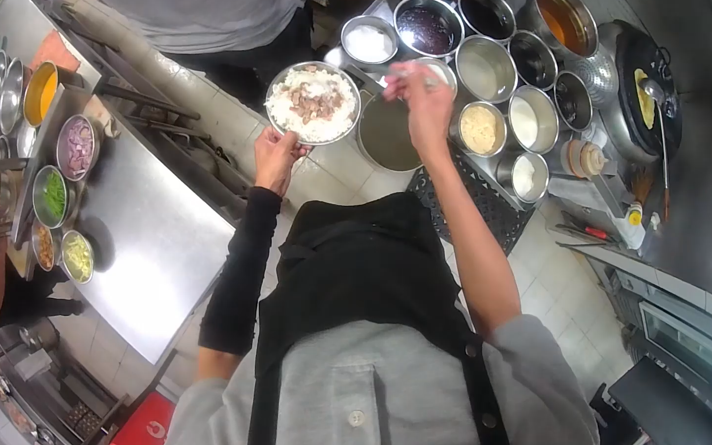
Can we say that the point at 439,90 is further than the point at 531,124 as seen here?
No

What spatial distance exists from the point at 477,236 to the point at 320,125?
31.8 centimetres

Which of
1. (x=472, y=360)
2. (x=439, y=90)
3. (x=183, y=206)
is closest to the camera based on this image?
(x=472, y=360)

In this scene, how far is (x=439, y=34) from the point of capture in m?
0.585

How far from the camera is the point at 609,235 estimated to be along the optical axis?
0.947 meters

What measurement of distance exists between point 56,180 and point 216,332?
69.6 centimetres

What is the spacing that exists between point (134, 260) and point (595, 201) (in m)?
1.470

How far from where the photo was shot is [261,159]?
18.42 inches

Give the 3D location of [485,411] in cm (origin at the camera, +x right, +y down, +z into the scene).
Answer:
(10.6, 14.9, 18.9)

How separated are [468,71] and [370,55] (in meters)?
0.230

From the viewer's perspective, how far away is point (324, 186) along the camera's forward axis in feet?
4.946

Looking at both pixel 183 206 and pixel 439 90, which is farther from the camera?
pixel 183 206

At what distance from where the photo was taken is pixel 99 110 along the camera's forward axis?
0.536 m

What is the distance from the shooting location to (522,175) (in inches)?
26.60

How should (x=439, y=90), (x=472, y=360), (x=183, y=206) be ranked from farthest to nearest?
(x=183, y=206) > (x=439, y=90) > (x=472, y=360)

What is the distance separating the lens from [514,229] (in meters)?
1.599

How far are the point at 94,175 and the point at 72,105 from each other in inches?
8.77

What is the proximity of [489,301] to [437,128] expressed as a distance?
25.4 centimetres

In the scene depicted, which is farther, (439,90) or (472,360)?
(439,90)

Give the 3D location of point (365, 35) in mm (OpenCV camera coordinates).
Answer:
(30, -408, 575)

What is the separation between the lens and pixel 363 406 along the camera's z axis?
0.197m

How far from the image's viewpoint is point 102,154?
1.893 ft

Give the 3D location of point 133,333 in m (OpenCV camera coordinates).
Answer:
(-0.656, 0.348, 0.683)
